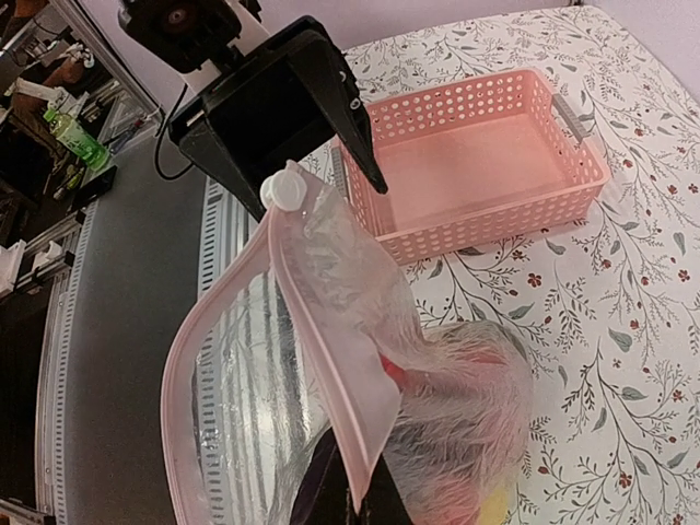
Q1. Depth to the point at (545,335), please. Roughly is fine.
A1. About 35 cm

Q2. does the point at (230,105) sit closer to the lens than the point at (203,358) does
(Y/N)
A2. Y

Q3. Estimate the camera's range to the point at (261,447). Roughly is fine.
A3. About 38 cm

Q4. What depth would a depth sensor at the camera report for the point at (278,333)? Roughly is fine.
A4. About 44 cm

